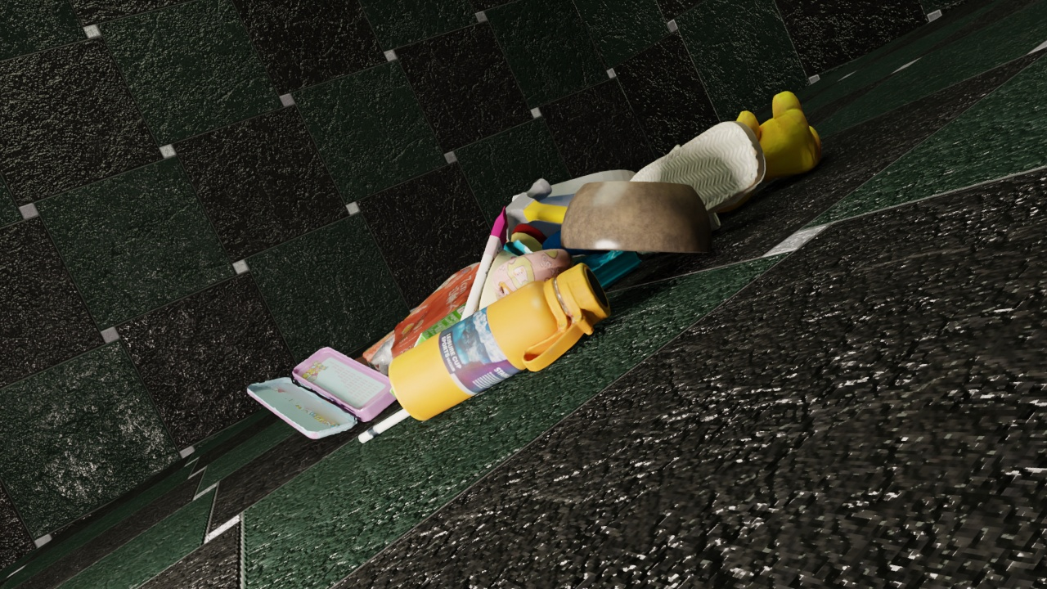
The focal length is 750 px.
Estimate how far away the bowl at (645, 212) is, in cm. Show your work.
Opposite edges: (563, 217), (711, 223)
Actual span across the line of sight ≈ 16.1 cm
Apparent span = √((711 − 563)² + (223 − 217)²) = 148 px
Distance from the camera = focal length × actual span / apparent span = 750 × 16.1 / 148 = 81.6 cm
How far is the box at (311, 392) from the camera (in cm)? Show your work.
Opposite edges: (247, 388), (395, 399)
Actual span across the line of sight ≈ 21.5 cm
Apparent span = √((395 − 247)² + (399 − 388)²) = 148 px
Distance from the camera = focal length × actual span / apparent span = 750 × 21.5 / 148 = 109.0 cm
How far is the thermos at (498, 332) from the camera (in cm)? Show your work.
Opposite edges: (399, 400), (602, 289)
Actual span across the line of sight ≈ 23.8 cm
Apparent span = √((602 − 399)² + (400 − 289)²) = 231 px
Distance from the camera = focal length × actual span / apparent span = 750 × 23.8 / 231 = 77.3 cm
